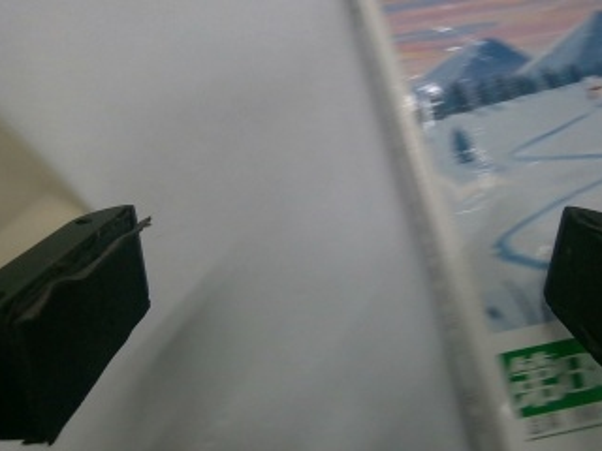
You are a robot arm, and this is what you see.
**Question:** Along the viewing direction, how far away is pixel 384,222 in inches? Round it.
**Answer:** It's 5 inches away.

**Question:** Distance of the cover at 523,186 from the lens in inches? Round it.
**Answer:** 5 inches from the camera.

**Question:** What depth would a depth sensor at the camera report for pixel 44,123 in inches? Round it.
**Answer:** It's 6 inches away.

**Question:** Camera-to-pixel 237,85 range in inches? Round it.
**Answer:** Maybe 6 inches.

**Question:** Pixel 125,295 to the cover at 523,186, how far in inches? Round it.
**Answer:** Around 5 inches.

